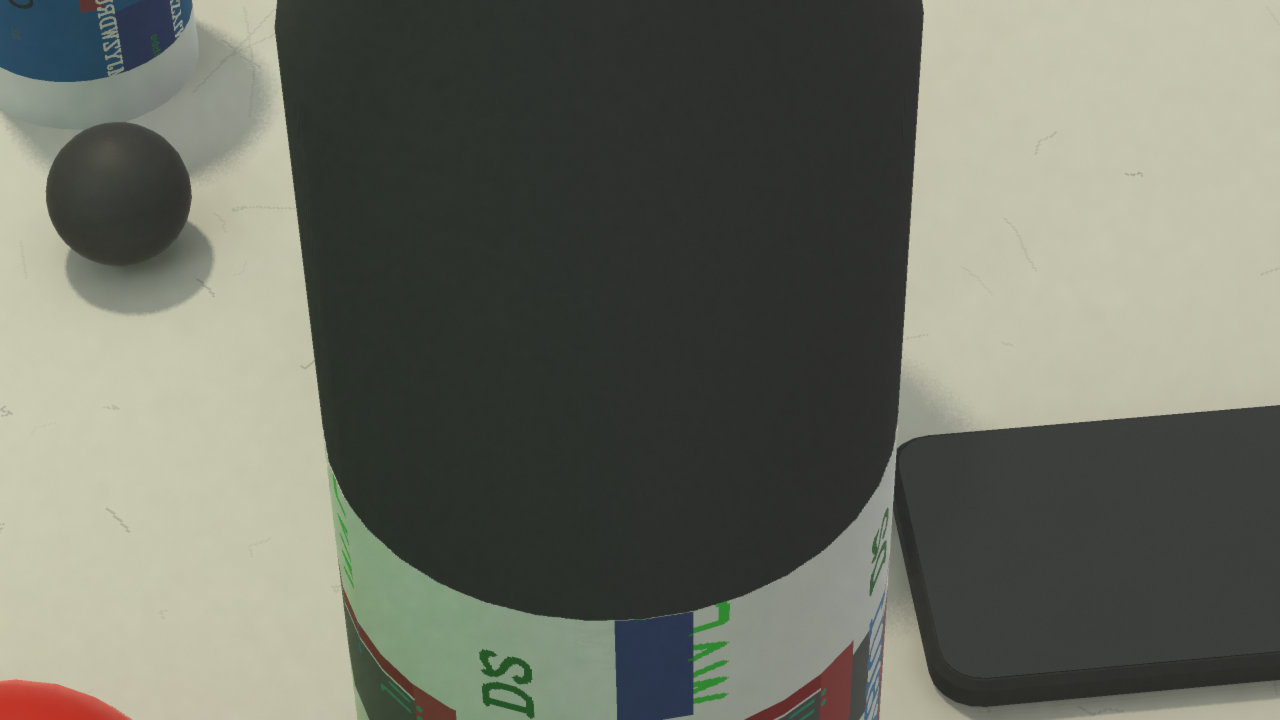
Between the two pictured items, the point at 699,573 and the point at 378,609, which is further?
the point at 378,609

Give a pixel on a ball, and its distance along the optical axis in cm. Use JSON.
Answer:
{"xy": [118, 194], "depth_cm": 71.1}

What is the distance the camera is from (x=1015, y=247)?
735mm

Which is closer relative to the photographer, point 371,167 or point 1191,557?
point 371,167

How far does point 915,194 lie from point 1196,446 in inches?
4.18

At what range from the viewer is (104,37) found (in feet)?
2.466

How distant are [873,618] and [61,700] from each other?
0.157 metres

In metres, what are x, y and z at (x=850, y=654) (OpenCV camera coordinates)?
(0.033, 0.045, 0.489)

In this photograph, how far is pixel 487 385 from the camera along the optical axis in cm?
42.4

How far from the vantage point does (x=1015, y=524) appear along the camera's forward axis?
66.3 centimetres

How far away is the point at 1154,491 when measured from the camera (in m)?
0.669

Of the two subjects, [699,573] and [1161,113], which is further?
[1161,113]

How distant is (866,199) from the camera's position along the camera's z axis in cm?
42.0

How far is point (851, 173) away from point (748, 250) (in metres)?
0.018

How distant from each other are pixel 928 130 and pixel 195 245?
0.583 ft

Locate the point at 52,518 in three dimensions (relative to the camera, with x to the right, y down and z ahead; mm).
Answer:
(-126, 34, 679)

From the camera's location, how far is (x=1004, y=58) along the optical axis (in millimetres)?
784

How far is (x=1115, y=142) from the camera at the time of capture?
2.497 ft
